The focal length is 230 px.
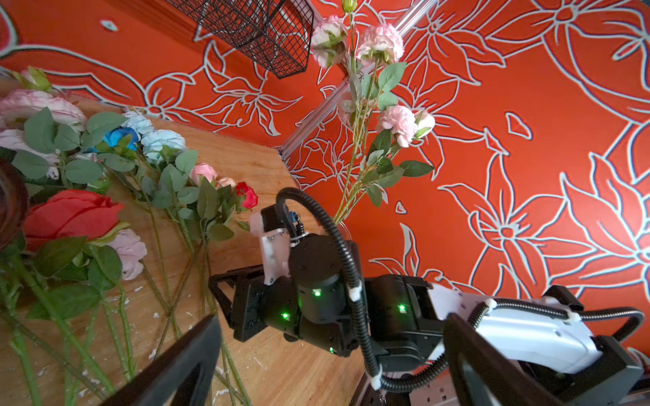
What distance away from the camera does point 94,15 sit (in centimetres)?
36.4

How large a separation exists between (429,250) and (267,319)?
0.57m

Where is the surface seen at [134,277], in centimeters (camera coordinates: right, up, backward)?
(-27.2, -10.6, -31.5)

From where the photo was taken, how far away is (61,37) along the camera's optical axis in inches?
14.29

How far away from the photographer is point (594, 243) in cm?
53.3

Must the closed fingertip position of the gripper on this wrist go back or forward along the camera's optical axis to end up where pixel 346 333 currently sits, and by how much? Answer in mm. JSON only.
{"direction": "forward", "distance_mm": 142}

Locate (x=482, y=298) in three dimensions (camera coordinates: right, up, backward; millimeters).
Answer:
(181, -115, -271)

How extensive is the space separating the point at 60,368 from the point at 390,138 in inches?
19.59

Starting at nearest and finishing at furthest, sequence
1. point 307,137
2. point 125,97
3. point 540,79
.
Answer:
point 125,97, point 540,79, point 307,137

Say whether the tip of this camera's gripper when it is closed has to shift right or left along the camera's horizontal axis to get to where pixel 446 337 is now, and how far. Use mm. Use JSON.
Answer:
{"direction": "right", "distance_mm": 48}

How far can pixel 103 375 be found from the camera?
9.74 inches

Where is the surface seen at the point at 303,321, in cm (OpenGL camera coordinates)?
(-2.9, -13.0, -25.1)

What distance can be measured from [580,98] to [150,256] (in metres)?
0.95

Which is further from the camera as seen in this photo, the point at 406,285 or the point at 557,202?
the point at 557,202

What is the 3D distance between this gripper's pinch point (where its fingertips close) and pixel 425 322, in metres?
0.19

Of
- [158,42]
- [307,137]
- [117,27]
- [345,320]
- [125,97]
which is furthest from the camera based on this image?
[307,137]

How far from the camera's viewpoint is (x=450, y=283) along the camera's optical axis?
0.67 metres

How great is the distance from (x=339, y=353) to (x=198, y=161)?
504mm

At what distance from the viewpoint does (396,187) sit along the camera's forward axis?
0.75 meters

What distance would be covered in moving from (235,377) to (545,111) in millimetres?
857

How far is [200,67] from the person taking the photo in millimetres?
515

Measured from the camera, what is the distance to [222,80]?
56.7 cm

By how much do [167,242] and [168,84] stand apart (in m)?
0.34

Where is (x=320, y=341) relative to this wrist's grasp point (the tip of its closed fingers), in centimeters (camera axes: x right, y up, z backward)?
(-1.0, -9.6, -15.1)

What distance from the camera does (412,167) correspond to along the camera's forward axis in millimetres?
457

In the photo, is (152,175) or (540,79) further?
(540,79)

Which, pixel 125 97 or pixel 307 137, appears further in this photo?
pixel 307 137
